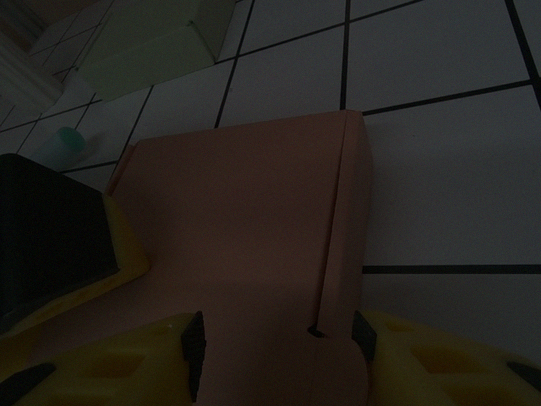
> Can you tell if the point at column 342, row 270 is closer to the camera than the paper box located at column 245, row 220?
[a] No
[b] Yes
b
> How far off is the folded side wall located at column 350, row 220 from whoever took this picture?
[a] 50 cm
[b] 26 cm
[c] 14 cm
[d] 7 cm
c
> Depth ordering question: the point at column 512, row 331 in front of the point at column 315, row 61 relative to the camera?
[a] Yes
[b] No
a
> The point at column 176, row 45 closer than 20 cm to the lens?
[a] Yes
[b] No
b
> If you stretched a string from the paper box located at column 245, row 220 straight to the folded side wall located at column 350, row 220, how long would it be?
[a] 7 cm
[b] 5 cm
b
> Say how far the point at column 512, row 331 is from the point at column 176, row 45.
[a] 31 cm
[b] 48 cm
a
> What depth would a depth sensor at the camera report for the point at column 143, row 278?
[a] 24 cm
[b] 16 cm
b
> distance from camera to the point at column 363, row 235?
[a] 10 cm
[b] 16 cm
b
